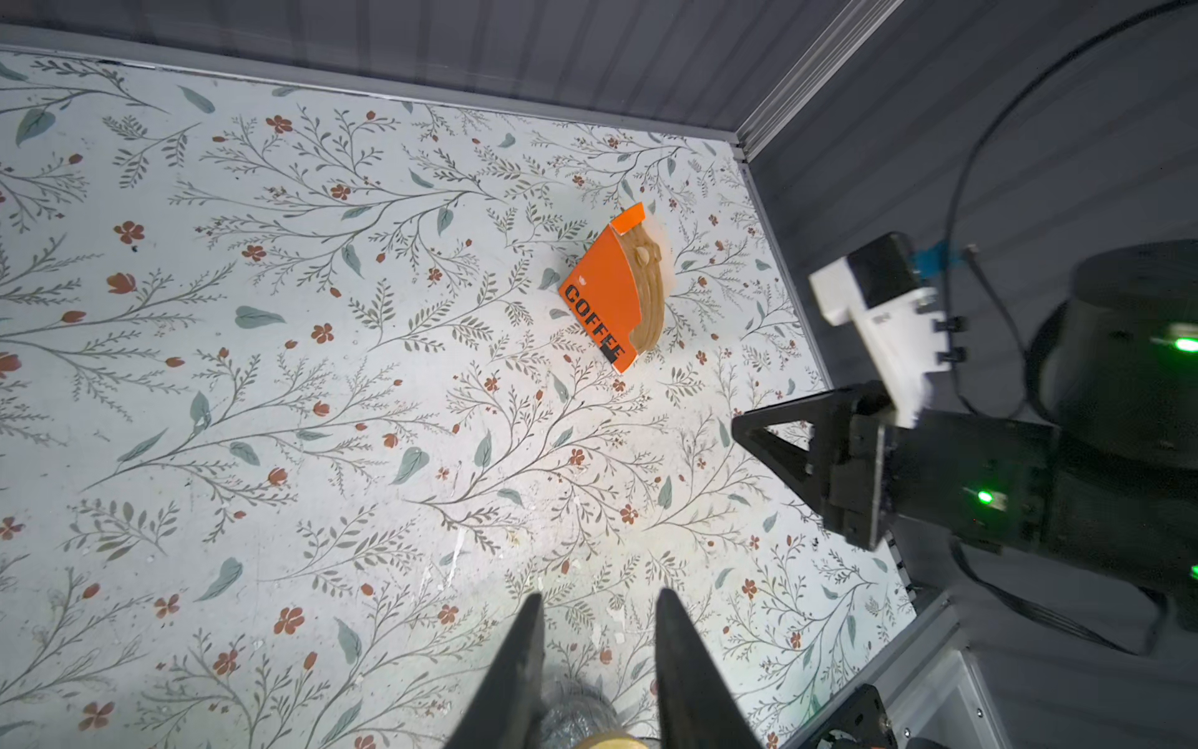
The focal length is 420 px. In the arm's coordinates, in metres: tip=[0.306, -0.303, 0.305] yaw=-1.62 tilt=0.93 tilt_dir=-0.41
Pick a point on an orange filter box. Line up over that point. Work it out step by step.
Orange filter box: pixel (618, 287)
Going straight down, the gripper lands at: (440, 576)
Gap right in the image ≈ 0.119 m
Gap up in the image ≈ 0.233 m
Image right, in the arm's axes = (cos(yaw), sin(yaw)) = (cos(-1.62), sin(-1.62)) = (-0.049, -0.999)
Image up, in the arm's axes = (-sin(yaw), cos(yaw)) = (0.999, -0.049)
Move = gap right × image right + gap up × image up = 0.119 × (-0.049, -0.999) + 0.233 × (0.999, -0.049) = (0.227, -0.130) m
Goal = tip + move = (0.306, -0.303) + (0.227, -0.130) = (0.533, -0.433) m
Distance to move = √(0.227² + (-0.130)²) = 0.262 m
Lined up to begin with (within 0.02 m)? 0.262 ≥ 0.02, so no
